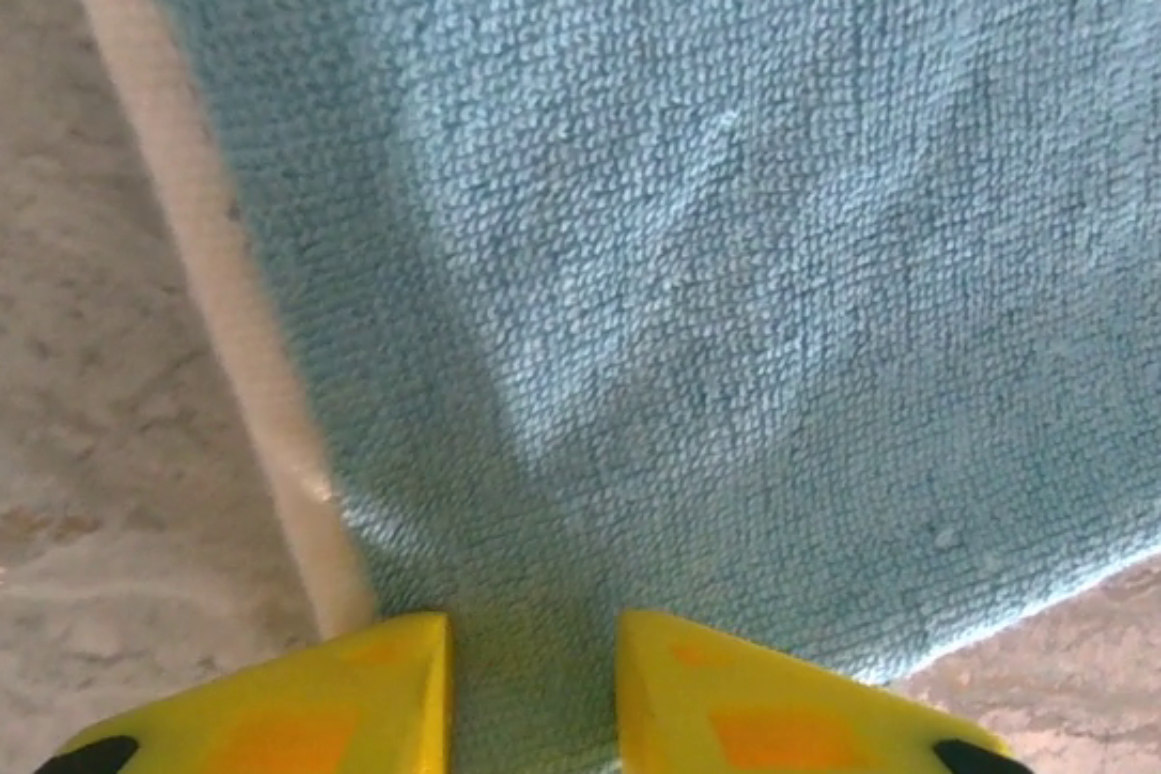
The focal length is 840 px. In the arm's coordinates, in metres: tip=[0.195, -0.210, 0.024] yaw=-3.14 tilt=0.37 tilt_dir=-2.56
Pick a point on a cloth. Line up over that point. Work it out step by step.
Cloth: at (725, 214)
Where the gripper would land: (533, 659)
Gap right in the picture ≈ 0.022 m
Gap up in the picture ≈ 0.048 m
Picture right, in the arm's axes = (cos(yaw), sin(yaw)) = (cos(-3.14), sin(-3.14)) = (-1.000, -0.002)
Picture up, in the arm's axes = (-sin(yaw), cos(yaw)) = (0.002, -1.000)
Move = gap right · picture right + gap up · picture up = 0.022 · (-1.000, -0.002) + 0.048 · (0.002, -1.000) = (-0.022, -0.048) m
New position = tip + move = (0.195, -0.210) + (-0.022, -0.048) = (0.173, -0.258) m
Length of the move = √((-0.022)² + (-0.048)²) = 0.053 m
Lined up before the move (within 0.02 m)? 0.053 ≥ 0.02, so no
